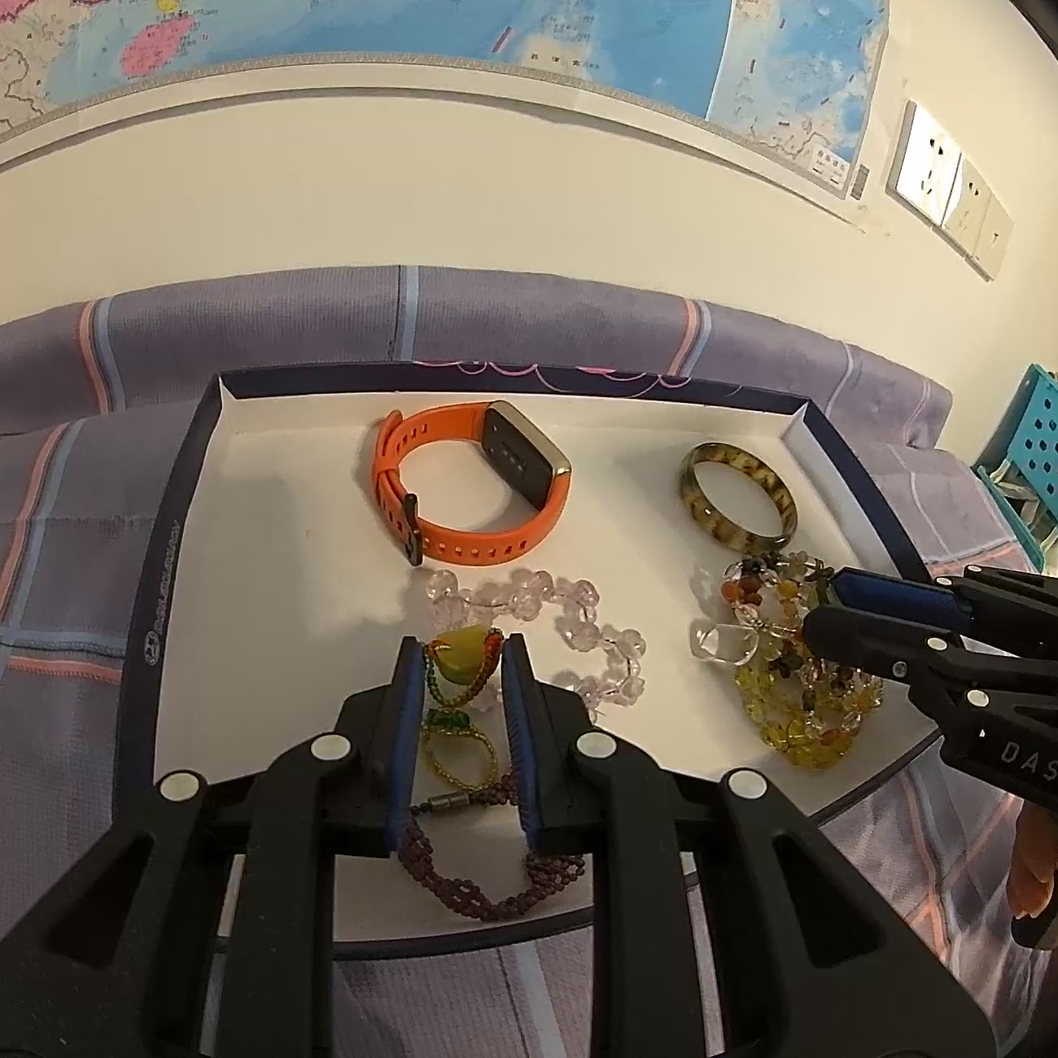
Q1. Do you know how wide the orange watch is?
A: 104 millimetres
B: 268 millimetres
C: 167 millimetres
D: 65 millimetres
A1. D

Q2. Camera-to-orange watch range?
A: 279 millimetres
B: 172 millimetres
A2. B

